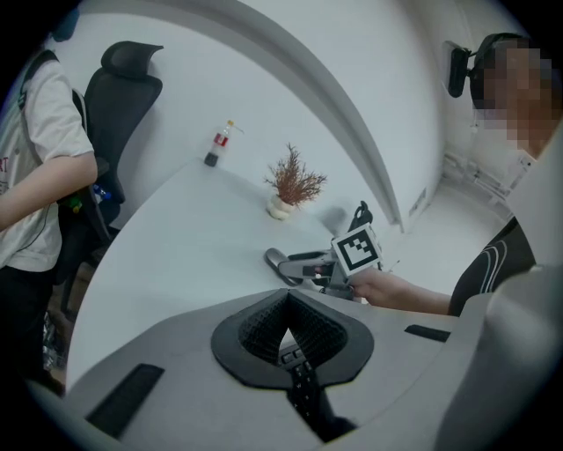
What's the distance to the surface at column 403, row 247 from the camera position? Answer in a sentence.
Along the camera's viewing axis, the surface at column 403, row 247 is 2.184 meters out.

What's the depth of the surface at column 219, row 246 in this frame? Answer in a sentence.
From the viewpoint of this photo, the surface at column 219, row 246 is 0.239 meters away.

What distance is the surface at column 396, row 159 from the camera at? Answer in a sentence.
From the lens, the surface at column 396, row 159 is about 0.895 meters away.

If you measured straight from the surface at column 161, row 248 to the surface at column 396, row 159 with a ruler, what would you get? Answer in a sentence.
The surface at column 161, row 248 and the surface at column 396, row 159 sit about 1.519 meters from each other.

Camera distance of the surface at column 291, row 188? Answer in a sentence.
The estimated depth of the surface at column 291, row 188 from the camera is 0.487 meters.

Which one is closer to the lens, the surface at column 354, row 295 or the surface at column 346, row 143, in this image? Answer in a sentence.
The nearer to the camera, of the surface at column 354, row 295 and the surface at column 346, row 143, is the surface at column 354, row 295.

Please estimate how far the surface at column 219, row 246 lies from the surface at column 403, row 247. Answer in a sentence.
The real-world distance between the surface at column 219, row 246 and the surface at column 403, row 247 is approximately 3.269 meters.

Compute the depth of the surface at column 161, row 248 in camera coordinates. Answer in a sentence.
The distance between the lens and the surface at column 161, row 248 is 0.154 meters.

